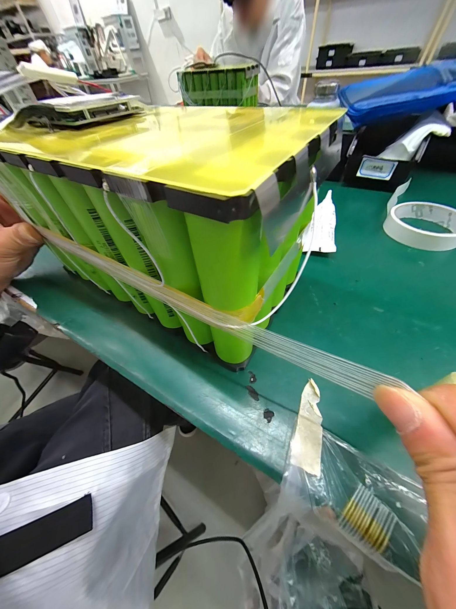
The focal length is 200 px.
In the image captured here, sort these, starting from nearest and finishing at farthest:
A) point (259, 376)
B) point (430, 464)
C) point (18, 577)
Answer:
1. point (430, 464)
2. point (259, 376)
3. point (18, 577)

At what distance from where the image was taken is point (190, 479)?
66.8 centimetres

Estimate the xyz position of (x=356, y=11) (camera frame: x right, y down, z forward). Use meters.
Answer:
(0.741, -1.682, 1.147)

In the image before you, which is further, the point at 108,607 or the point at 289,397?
the point at 108,607

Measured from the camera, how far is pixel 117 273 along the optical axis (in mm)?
158

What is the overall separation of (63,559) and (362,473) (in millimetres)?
316

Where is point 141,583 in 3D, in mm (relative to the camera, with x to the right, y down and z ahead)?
(-117, 377, 270)

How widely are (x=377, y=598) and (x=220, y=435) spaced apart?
25.45 inches

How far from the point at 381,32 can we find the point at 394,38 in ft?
0.450

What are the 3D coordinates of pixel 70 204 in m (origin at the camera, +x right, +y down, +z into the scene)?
(-0.100, -0.064, 0.128)

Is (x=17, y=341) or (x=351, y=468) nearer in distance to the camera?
(x=351, y=468)

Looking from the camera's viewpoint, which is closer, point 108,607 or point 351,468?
point 351,468

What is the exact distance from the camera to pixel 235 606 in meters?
0.492

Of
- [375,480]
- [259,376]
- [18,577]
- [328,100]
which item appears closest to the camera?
[375,480]

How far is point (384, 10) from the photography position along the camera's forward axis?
45.95 inches

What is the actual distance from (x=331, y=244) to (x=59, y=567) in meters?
0.466

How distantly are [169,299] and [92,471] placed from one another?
27.0cm

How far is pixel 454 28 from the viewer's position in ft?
4.262

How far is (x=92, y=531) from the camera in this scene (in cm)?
22.4

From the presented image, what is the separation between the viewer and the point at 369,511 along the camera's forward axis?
0.112 m

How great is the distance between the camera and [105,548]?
23.5 centimetres

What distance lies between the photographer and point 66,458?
261mm

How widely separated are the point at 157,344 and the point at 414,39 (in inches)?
99.68
